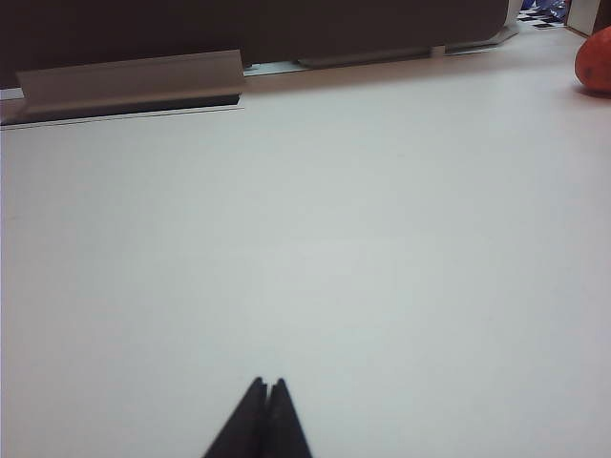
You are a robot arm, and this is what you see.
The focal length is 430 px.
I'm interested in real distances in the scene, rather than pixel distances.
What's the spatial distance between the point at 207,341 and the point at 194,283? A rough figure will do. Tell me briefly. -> Straight-line distance, the point at 207,341 to the point at 194,283: 6cm.
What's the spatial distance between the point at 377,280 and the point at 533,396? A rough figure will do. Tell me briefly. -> Straight-line distance, the point at 377,280 to the point at 533,396: 12cm.
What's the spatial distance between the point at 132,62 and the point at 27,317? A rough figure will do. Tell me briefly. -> Straight-line distance, the point at 132,62 to the point at 27,317: 50cm.
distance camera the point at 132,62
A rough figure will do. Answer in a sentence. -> The depth at the point at 132,62 is 69cm.
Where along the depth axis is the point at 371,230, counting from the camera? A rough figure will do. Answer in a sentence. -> The point at 371,230 is at a depth of 35cm.
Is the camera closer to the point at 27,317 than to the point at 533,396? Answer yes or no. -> No
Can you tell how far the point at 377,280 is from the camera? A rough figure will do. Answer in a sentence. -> In camera coordinates, the point at 377,280 has a depth of 30cm.
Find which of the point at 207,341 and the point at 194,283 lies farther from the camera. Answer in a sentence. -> Of the point at 207,341 and the point at 194,283, the camera is farther from the point at 194,283.
